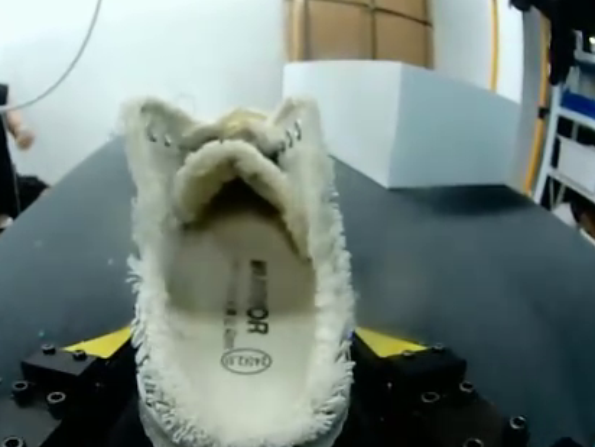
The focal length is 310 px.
How much farther away does point column 150, row 51 sit than the printed insole at column 246, row 317, in millimeters? Digits only.

1046

in the picture how much farther away point column 353, row 51 is than point column 278, row 339
Answer in millimeters. Digits only.

1172

the depth at point column 321, row 295, in millimeters? Digits only.

101

Do you think point column 393, row 297 or point column 402, row 45 is closer to the camera?

point column 393, row 297

